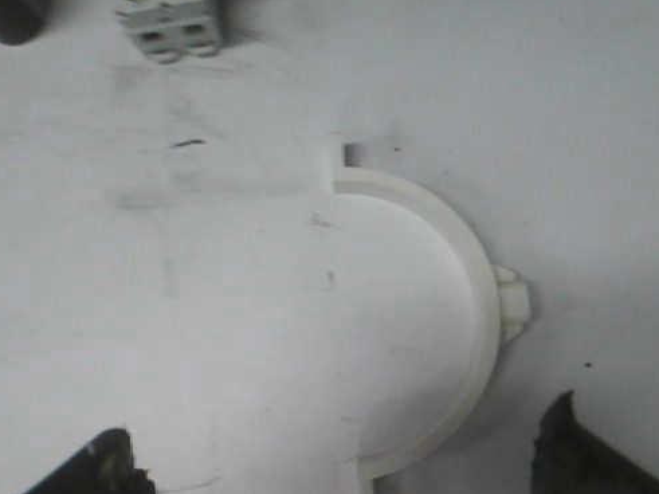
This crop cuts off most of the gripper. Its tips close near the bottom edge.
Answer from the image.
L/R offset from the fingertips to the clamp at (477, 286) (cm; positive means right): 5.8
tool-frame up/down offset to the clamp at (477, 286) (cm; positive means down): 2.3
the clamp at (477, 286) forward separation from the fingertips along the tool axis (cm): 15.8
